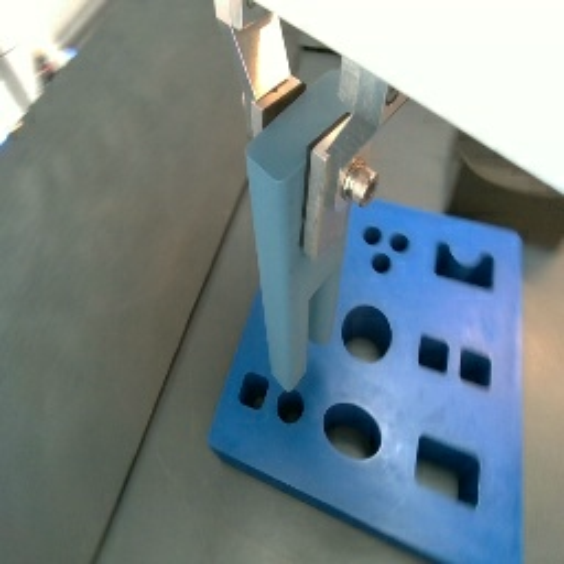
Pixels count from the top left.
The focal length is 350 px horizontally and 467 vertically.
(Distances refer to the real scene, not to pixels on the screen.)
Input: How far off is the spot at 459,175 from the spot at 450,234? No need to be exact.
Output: It comes to 6 centimeters.
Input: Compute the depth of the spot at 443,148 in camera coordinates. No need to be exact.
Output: 45 centimeters, roughly.
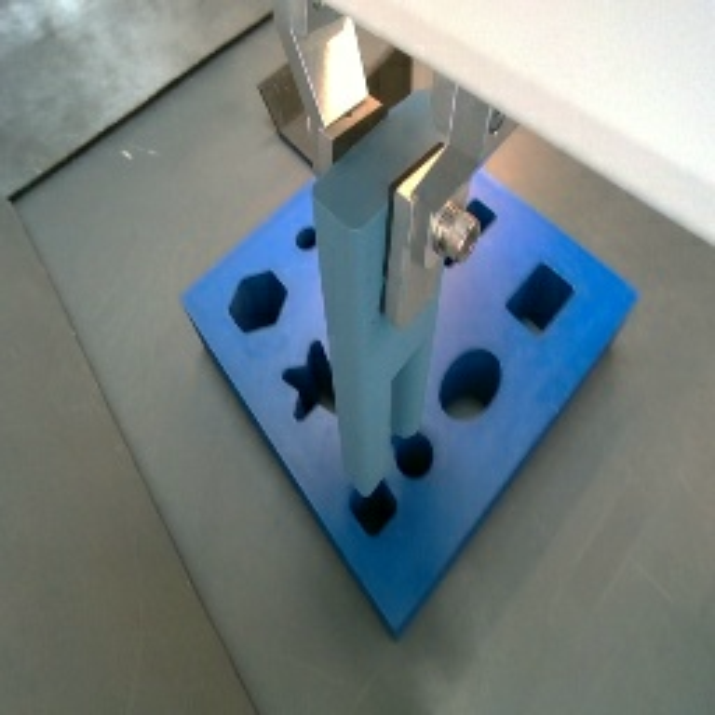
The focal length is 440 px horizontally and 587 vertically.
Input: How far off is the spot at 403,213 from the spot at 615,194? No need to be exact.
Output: It comes to 37 centimeters.
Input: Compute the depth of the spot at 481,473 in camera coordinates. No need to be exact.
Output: 25 centimeters, roughly.
